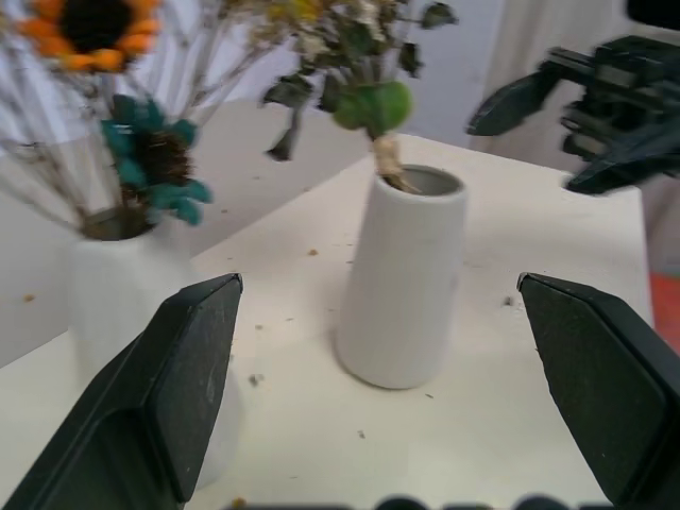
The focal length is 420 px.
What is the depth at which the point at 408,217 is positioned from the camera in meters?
0.23

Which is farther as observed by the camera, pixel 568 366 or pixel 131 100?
pixel 131 100

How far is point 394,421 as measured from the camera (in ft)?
0.85

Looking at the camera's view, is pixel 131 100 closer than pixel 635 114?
Yes

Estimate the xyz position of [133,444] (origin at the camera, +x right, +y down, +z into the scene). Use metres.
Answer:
(-0.030, 0.027, 0.060)

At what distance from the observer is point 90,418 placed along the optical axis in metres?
0.06

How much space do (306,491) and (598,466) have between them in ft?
0.60

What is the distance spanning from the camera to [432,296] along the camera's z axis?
0.817 ft

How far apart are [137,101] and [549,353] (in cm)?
15.3

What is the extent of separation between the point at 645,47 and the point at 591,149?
56 millimetres

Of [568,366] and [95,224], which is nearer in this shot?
[568,366]

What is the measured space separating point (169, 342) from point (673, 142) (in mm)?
222

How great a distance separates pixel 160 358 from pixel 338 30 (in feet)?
0.59

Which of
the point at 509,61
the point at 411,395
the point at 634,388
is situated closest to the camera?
the point at 634,388

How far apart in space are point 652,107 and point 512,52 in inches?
38.38

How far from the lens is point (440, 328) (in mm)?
265

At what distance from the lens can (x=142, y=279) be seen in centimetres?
16.0

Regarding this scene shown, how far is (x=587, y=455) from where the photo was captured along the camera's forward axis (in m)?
0.07

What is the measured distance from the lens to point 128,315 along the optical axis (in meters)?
0.16

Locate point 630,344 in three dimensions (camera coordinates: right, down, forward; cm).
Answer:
(4.7, 1.4, 6.6)

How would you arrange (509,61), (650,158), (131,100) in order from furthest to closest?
(509,61) → (650,158) → (131,100)

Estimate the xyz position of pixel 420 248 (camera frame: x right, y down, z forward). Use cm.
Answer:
(4.5, -0.5, 23.4)

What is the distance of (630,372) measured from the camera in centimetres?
6.5
